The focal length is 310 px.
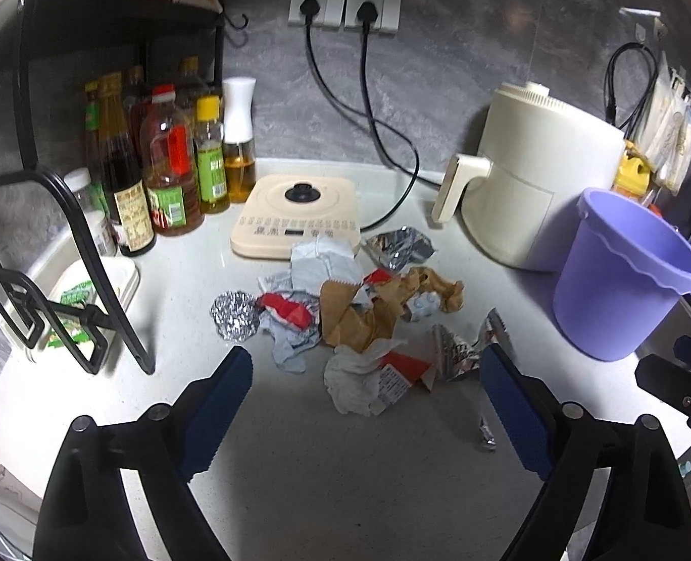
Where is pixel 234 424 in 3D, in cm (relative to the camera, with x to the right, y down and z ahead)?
(-9.2, 11.9, 22.5)

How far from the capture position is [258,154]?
1.707 ft

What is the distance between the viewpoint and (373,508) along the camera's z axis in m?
0.182

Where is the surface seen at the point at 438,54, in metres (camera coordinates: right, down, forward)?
(0.151, -0.376, 0.400)

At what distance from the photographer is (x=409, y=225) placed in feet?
1.604

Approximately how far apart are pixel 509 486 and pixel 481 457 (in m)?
0.039

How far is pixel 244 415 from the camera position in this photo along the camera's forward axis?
0.761ft

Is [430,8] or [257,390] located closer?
[257,390]

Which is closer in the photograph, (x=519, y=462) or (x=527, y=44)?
(x=519, y=462)

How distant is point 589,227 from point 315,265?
0.983ft

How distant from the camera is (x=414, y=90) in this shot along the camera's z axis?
0.446m

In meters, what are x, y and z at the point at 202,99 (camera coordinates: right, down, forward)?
(-0.206, -0.251, 0.350)

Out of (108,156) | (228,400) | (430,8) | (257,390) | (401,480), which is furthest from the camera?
(430,8)

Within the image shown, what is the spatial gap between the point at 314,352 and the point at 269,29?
1.596 ft

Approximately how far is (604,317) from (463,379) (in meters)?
0.181

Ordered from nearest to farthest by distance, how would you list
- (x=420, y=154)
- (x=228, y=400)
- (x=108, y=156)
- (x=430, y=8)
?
(x=228, y=400) → (x=108, y=156) → (x=430, y=8) → (x=420, y=154)

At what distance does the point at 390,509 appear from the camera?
182 mm

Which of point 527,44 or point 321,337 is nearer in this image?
point 321,337

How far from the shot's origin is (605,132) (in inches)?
10.26

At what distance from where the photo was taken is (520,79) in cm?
41.3

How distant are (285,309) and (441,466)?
182 millimetres

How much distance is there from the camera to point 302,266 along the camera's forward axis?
0.334m

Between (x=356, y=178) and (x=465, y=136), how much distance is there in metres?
0.222
